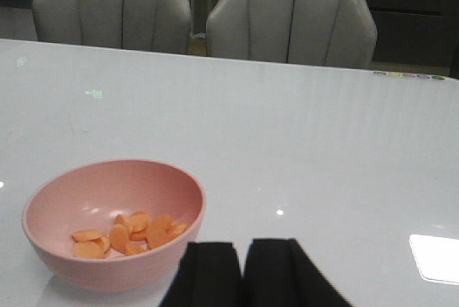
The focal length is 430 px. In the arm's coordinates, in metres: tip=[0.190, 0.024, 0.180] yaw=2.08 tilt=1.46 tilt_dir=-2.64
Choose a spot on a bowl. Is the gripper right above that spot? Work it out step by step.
Bowl: pixel (86, 196)
Spot straight below the gripper: (243, 273)
Offset right in the picture ≈ -0.131 m
Offset up in the picture ≈ 0.230 m
Picture right, in the arm's axes = (cos(yaw), sin(yaw)) = (cos(2.08), sin(2.08)) = (-0.487, 0.873)
Picture up, in the arm's axes = (-sin(yaw), cos(yaw)) = (-0.873, -0.487)
Move = offset right × picture right + offset up × picture up = -0.131 × (-0.487, 0.873) + 0.230 × (-0.873, -0.487) = (-0.137, -0.226) m
New position = tip + move = (0.190, 0.024) + (-0.137, -0.226) = (0.053, -0.202) m
Distance to move = √((-0.137)² + (-0.226)²) = 0.264 m
Lined up (within 0.02 m)? 0.264 ≥ 0.02, so no
